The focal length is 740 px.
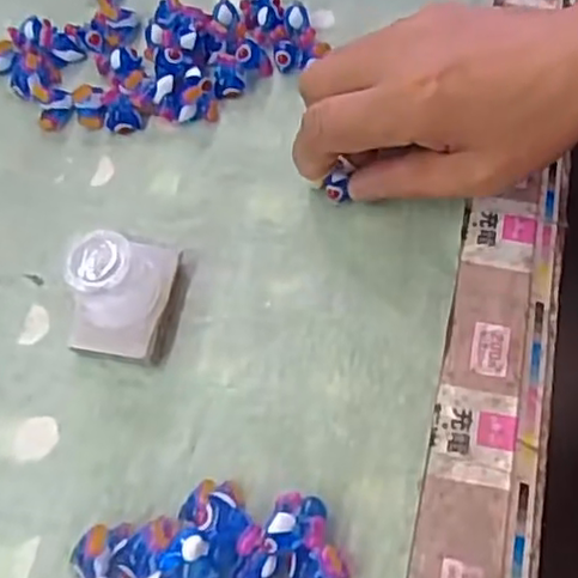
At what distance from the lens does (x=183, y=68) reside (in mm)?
379

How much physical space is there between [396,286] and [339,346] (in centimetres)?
3.8

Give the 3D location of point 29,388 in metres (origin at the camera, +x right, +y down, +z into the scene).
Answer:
(-0.104, 0.038, 0.336)

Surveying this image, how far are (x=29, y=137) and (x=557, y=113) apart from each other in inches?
10.10

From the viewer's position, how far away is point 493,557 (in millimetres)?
292

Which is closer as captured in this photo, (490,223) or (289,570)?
(289,570)

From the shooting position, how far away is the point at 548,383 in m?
0.321

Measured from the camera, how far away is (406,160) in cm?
32.0

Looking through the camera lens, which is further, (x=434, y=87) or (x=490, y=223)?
(x=490, y=223)

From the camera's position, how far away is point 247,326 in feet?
1.106

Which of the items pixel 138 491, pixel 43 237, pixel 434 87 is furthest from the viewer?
pixel 43 237

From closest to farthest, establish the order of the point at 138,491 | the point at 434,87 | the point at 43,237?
the point at 434,87
the point at 138,491
the point at 43,237

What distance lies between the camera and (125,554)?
0.970 feet

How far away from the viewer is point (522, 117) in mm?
284

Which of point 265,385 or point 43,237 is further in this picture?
point 43,237

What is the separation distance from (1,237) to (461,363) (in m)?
0.217

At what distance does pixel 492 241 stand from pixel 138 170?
0.578 ft

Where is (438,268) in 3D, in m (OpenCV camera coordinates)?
(0.070, -0.010, 0.338)

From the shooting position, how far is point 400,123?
0.290 meters

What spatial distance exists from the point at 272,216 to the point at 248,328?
0.056 metres

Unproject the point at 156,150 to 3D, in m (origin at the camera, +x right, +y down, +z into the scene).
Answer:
(-0.065, -0.071, 0.379)

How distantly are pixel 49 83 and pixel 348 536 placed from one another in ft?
0.870

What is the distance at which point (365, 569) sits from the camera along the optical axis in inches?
11.65
